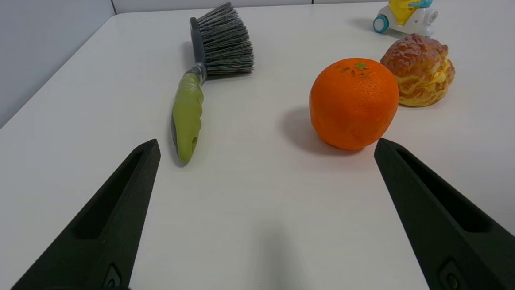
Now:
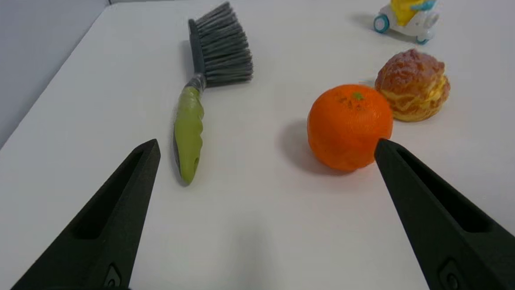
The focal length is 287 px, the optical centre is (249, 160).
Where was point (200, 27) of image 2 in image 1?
[201, 23]
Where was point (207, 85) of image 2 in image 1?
[208, 76]
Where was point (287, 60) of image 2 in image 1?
[288, 57]
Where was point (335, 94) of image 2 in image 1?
[337, 66]
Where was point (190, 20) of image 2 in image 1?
[192, 18]
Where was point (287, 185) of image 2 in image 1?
[290, 165]
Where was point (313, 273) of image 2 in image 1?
[320, 248]
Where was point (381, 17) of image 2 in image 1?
[380, 17]
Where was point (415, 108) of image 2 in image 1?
[420, 91]
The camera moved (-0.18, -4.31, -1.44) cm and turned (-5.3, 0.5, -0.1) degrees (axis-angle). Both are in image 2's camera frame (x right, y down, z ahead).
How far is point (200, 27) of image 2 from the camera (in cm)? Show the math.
Same point in image 1: (201, 23)
Lens distortion: small
Corrected for the turn = (201, 23) rotated by (5.3, -0.5, 0.1) degrees = (196, -12)
Shift in y = -12 - 27 = -39 px
Pixels from centre = -12 - 160 = -172 px
Depth = (focal length * move down - pixels from centre * move ahead) / shift = (287 * (-4.31) - (-172) * (-1.44)) / (-39) = (-1236.97 - 247.68) / (-39) = -1484.65 / (-39) = 38.1 cm
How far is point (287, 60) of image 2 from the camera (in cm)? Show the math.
Same point in image 1: (288, 57)
Lens distortion: small
Corrected for the turn = (288, 57) rotated by (5.3, -0.5, 0.1) degrees = (287, 26)
Shift in y = 26 - 60 = -34 px
Pixels from centre = 26 - 160 = -134 px
Depth = (focal length * move down - pixels from centre * move ahead) / shift = (287 * (-4.31) - (-134) * (-1.44)) / (-34) = (-1236.97 - 192.96) / (-34) = -1429.93 / (-34) = 42.1 cm
